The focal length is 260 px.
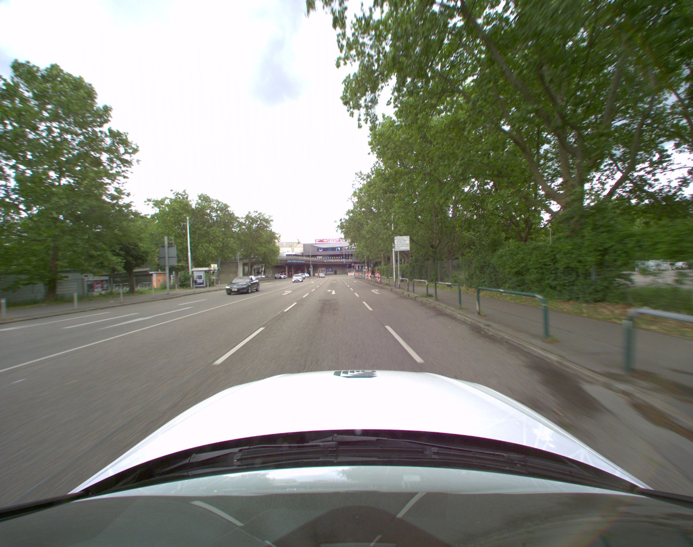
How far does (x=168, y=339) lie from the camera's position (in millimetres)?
6061

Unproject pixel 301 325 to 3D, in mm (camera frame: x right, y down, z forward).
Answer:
(-1422, 1513, 7440)

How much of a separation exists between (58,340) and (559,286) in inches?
594

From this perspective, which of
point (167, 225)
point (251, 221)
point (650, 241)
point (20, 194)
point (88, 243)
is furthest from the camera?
point (251, 221)

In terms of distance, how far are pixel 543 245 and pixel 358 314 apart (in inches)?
301

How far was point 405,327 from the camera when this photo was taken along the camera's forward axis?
23.1 ft

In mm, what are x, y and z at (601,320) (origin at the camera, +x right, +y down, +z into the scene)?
(6123, 1185, 6340)

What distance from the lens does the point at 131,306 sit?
594 inches

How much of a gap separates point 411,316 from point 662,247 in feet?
20.4

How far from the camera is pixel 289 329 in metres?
6.97

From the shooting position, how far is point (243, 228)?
194 ft

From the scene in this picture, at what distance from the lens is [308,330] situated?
6801 millimetres

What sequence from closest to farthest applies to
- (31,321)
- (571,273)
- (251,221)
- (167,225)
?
(571,273), (31,321), (167,225), (251,221)

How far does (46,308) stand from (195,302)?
304 inches

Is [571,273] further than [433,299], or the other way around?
[433,299]

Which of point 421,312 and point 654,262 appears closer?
point 654,262

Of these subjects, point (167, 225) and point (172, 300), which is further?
point (167, 225)

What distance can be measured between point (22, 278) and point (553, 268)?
88.9ft

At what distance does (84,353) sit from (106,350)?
316 millimetres

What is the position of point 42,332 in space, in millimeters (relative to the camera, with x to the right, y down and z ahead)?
(-9175, 1766, 7711)

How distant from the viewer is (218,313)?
32.8 feet

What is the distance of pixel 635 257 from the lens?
6.88m

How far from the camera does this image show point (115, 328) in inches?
303
